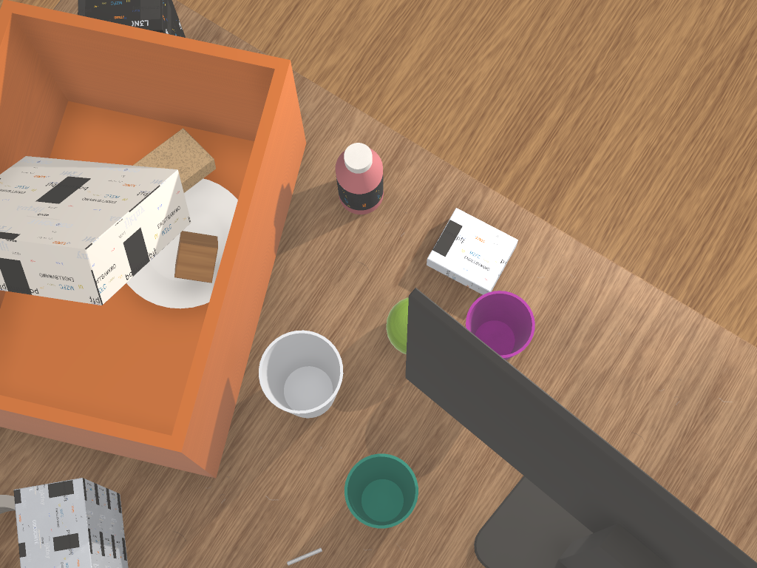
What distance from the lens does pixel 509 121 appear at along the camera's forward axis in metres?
2.430

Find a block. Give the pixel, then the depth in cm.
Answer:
(196, 257), 131.3 cm

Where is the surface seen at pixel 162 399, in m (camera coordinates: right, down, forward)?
(-0.239, 0.128, 1.330)

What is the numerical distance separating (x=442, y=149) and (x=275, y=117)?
1.255 m

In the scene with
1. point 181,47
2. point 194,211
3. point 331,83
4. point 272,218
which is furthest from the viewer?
point 331,83

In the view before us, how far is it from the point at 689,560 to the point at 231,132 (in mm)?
731

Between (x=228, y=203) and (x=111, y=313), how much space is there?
0.597 ft

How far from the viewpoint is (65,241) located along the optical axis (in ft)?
3.586

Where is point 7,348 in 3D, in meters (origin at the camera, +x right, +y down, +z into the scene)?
(-0.415, 0.072, 1.348)

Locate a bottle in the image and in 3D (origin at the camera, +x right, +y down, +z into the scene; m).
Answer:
(359, 179), at (-0.020, -0.112, 1.296)

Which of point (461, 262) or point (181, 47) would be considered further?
point (461, 262)

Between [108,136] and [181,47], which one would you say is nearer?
[181,47]

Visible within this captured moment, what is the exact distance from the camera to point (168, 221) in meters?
1.184

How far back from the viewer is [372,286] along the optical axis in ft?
4.475

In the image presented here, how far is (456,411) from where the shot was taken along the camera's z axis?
1.142 m

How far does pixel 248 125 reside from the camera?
53.69 inches

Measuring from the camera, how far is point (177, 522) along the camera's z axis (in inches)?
51.09

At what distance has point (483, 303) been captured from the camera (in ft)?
4.237

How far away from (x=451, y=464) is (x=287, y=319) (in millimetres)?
243
